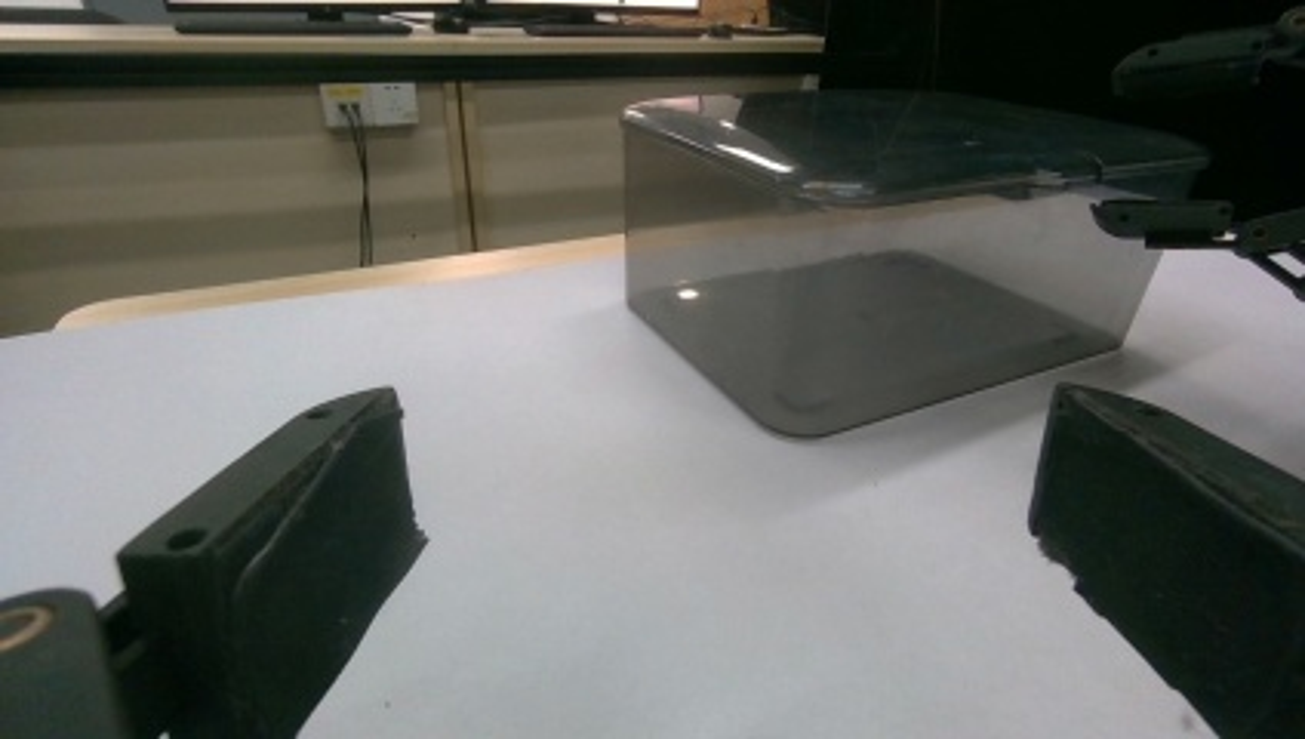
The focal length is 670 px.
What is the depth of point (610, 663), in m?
0.175
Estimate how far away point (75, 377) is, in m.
0.291
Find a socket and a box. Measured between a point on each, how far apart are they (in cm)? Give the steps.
Socket: at (383, 100), depth: about 126.7 cm
Box: at (875, 269), depth: about 23.5 cm
Offset in the image plane: about 76.3 cm
Depth offset = 126.7 - 23.5 = 103.2 cm
Straight-line distance = sqrt(offset in the image plane^2 + depth offset^2) = sqrt(76.3^2 + 103.2^2) = 128.3 cm
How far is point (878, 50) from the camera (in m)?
1.360
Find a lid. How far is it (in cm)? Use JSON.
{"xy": [854, 146], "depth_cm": 25.9}
